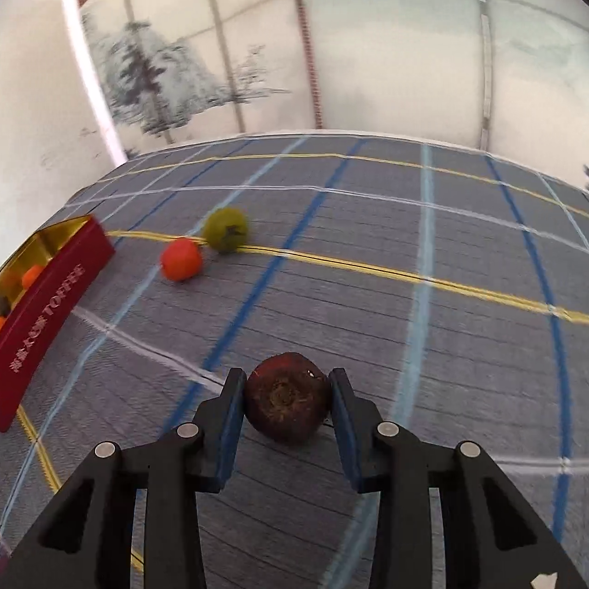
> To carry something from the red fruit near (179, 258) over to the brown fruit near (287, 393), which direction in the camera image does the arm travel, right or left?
Right
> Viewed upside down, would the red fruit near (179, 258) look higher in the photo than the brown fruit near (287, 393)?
No
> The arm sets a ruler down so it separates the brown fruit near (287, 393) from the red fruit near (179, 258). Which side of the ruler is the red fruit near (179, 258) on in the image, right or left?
Left
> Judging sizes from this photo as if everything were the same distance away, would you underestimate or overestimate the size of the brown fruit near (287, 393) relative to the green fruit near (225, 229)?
Overestimate
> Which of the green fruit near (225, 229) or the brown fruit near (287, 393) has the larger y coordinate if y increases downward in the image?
The brown fruit
